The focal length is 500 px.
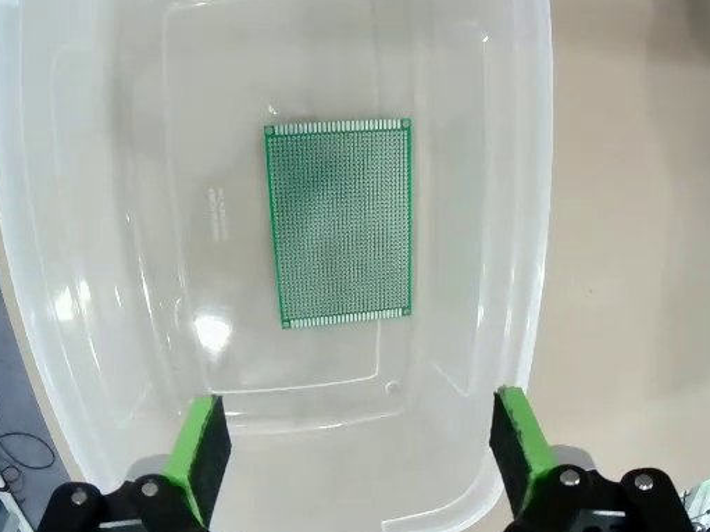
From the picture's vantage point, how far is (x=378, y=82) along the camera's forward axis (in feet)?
0.843

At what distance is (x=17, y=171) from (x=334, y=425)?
0.826 feet

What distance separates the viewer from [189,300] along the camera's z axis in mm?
284

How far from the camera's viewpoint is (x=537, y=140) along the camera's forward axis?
180 mm

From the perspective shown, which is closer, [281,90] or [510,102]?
[510,102]

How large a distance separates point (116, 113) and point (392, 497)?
33.2cm

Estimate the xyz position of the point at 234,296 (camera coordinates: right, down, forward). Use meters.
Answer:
(-0.071, 0.018, 0.287)

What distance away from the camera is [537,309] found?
203mm

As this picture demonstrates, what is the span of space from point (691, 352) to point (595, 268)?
0.530 feet

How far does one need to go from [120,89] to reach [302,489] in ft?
0.971

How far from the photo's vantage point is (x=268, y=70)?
0.246m

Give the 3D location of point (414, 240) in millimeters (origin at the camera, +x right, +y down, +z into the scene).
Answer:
(35, -15, 291)

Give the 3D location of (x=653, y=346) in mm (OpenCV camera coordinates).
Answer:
(245, 68, 359)

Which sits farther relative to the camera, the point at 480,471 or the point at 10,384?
the point at 10,384

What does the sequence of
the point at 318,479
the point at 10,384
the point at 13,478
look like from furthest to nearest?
the point at 13,478 > the point at 10,384 > the point at 318,479

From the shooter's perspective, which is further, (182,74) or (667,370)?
(667,370)

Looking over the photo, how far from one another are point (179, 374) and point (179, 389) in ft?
0.038

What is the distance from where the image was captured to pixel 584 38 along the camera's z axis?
264 millimetres

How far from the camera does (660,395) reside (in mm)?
384

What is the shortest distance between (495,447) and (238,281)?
0.613 ft

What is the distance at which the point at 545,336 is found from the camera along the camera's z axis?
33.4cm

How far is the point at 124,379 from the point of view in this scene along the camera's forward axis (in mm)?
287

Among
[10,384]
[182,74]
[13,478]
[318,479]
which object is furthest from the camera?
[13,478]
